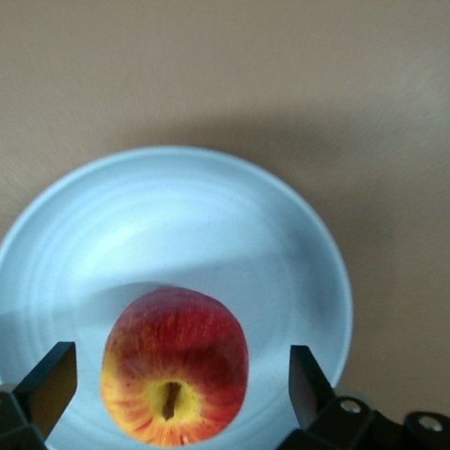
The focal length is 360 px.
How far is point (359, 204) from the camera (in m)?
0.22
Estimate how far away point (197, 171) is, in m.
0.19
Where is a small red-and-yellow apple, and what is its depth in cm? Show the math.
Position in the image: (175, 378)
Opposite edges: (103, 358), (247, 377)
Span in pixels = sqrt((247 - 103)^2 + (377 - 358)^2) = 145 px
Physical span ≈ 6.8 cm
Depth = focal length * physical span / span in pixels = 360 * 6.8 / 145 = 16.9 cm
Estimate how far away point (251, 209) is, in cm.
20.1
